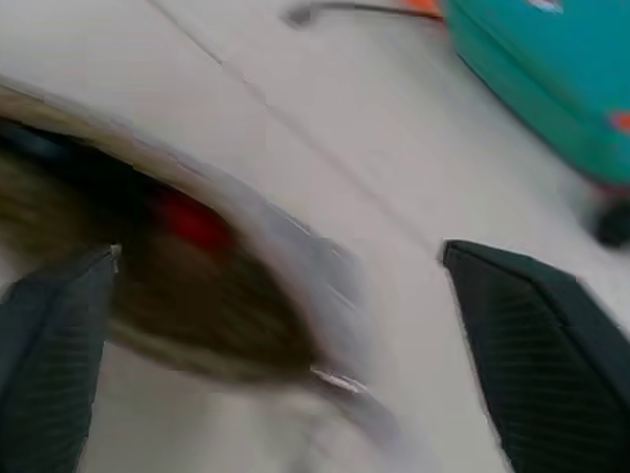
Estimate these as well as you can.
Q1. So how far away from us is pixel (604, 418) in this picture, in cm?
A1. 6.6 centimeters

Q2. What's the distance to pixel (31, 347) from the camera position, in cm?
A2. 6.1 centimeters

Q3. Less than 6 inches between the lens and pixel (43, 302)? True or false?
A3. true

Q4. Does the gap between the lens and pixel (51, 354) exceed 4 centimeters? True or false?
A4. true

